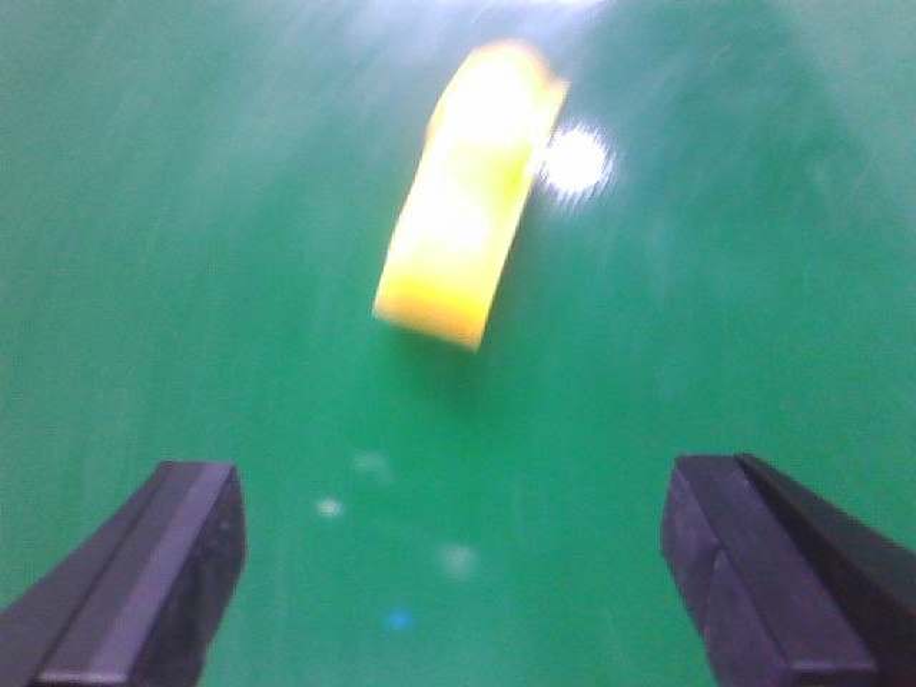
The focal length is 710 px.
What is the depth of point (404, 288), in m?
0.20
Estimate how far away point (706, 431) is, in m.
0.23
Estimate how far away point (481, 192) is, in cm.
19.1
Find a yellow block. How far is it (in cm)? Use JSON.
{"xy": [494, 115], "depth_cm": 19.1}
